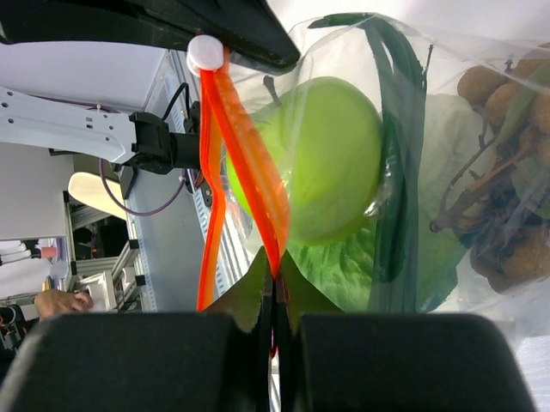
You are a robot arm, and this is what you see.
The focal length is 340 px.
Input: Judge whether point (x=235, y=24) lies more than 3 in away from the camera.
Output: Yep
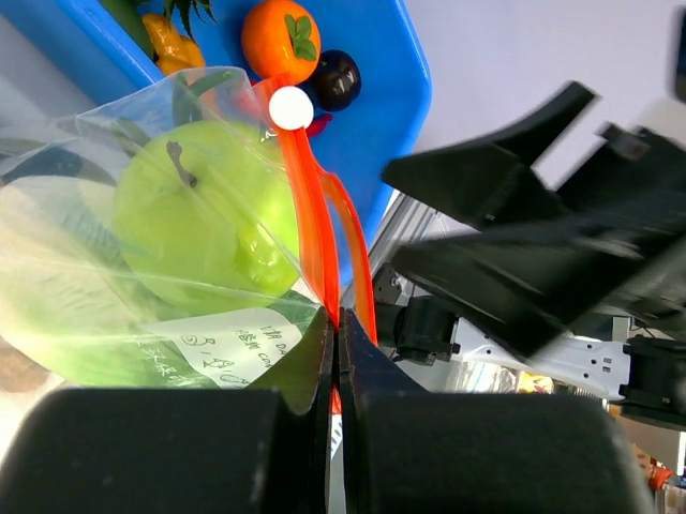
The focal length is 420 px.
Input: Judge whether point (x=440, y=332) lies more than 8.3 in away from the camera.
Output: Yep
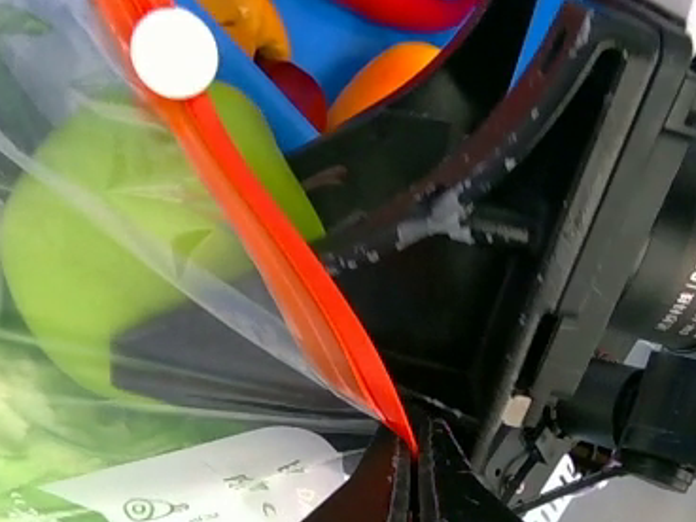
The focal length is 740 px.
Input: Judge whether point (x=672, y=250) lies more than 11 in away from the camera.
Output: Nope
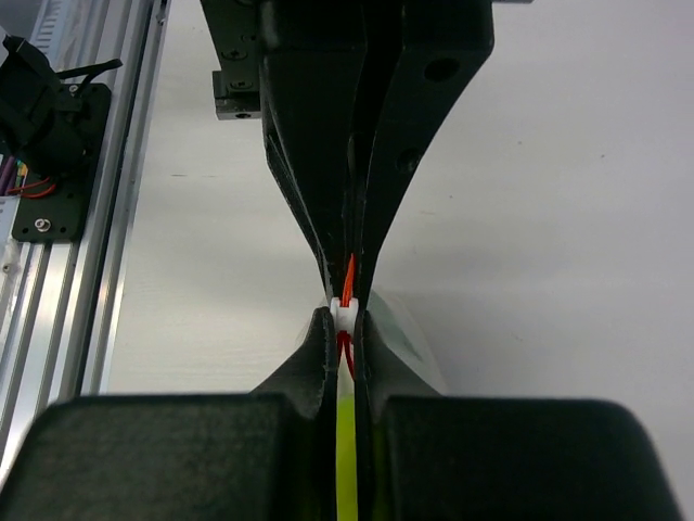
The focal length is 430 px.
Input: Judge whether point (x=150, y=132) lies more than 30 in away from the camera.
Output: Nope
